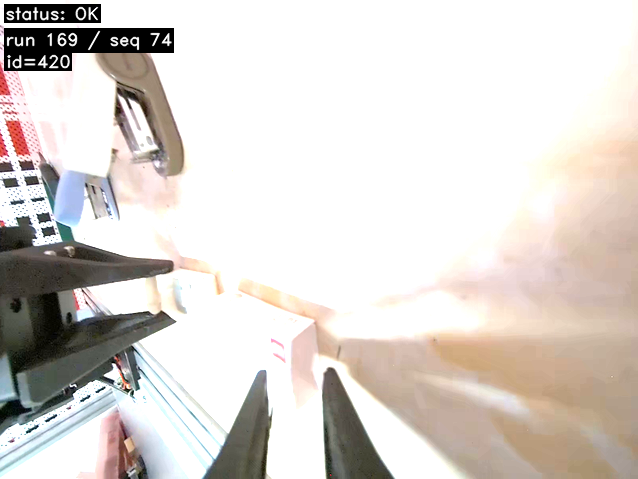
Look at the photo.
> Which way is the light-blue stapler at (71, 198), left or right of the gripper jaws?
left
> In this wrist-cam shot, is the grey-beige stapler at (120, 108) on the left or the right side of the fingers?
left
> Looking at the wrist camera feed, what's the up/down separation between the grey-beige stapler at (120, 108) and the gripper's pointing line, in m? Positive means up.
+0.079
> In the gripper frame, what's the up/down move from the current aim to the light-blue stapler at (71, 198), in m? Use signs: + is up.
+0.006
